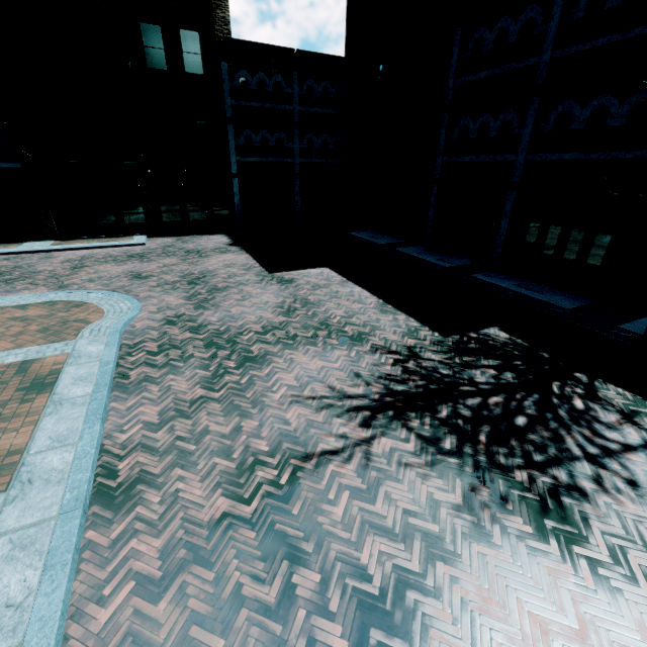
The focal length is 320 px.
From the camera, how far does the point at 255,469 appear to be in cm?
458

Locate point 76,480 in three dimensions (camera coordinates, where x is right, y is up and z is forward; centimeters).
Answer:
(-321, -204, 420)

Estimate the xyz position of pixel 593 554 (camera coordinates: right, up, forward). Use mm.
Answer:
(3027, -2586, 3621)

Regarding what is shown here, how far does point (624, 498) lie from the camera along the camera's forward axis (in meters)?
4.24

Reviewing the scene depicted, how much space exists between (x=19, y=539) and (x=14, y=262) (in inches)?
605

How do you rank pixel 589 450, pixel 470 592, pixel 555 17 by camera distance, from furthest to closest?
pixel 555 17 → pixel 589 450 → pixel 470 592

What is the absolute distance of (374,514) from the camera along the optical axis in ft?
13.2

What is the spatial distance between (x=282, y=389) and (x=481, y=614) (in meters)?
4.16

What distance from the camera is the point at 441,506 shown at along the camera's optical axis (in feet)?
13.5

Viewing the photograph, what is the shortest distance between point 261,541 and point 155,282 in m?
10.6

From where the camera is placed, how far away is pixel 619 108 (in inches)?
349

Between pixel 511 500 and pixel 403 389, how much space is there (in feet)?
8.14

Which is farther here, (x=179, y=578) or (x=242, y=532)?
(x=242, y=532)

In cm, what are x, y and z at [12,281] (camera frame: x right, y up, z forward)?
(-1128, 152, 1173)

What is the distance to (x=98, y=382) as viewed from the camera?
6.10 m

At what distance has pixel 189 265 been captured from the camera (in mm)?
13969

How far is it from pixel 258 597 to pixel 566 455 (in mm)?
4687

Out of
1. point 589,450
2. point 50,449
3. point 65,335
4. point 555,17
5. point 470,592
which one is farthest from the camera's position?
point 555,17

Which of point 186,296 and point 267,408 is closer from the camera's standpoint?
point 267,408

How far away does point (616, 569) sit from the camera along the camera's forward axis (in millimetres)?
3488

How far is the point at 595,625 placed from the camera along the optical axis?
306 centimetres

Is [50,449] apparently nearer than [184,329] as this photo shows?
Yes

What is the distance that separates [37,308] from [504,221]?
15.9 meters
